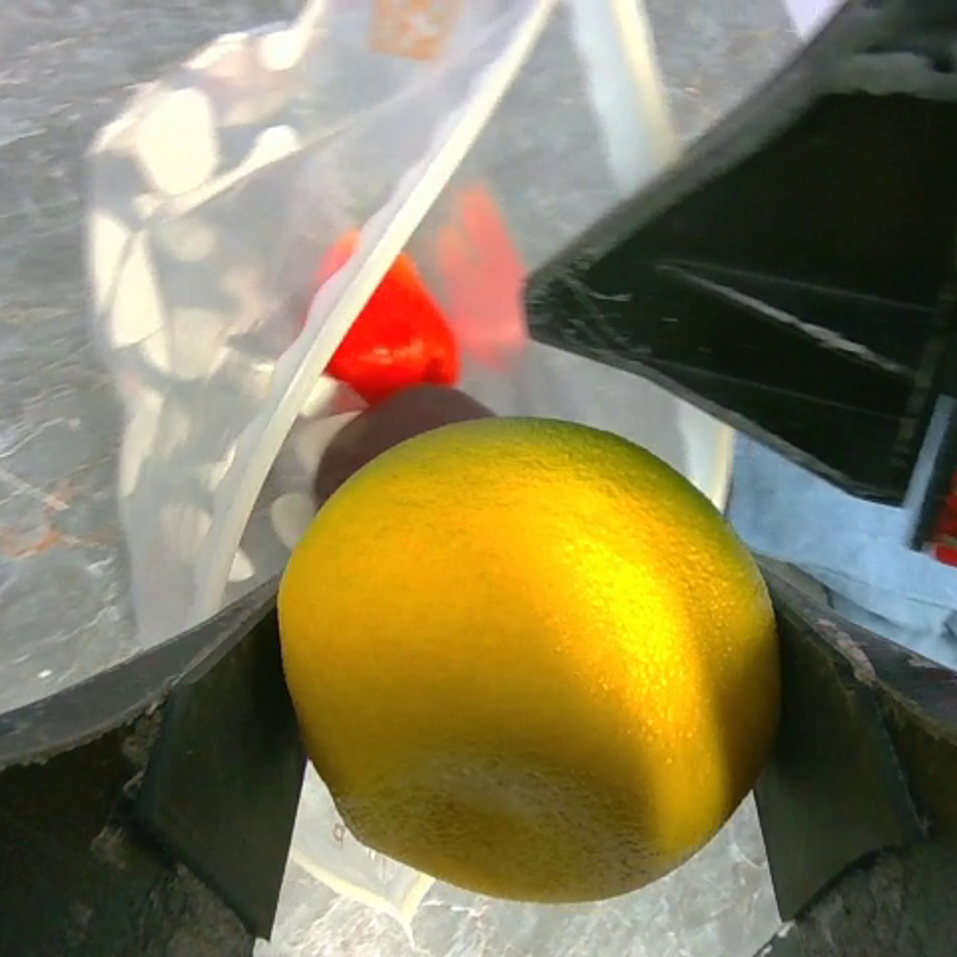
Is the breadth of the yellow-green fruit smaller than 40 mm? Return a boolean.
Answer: false
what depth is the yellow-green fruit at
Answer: Roughly 91 mm.
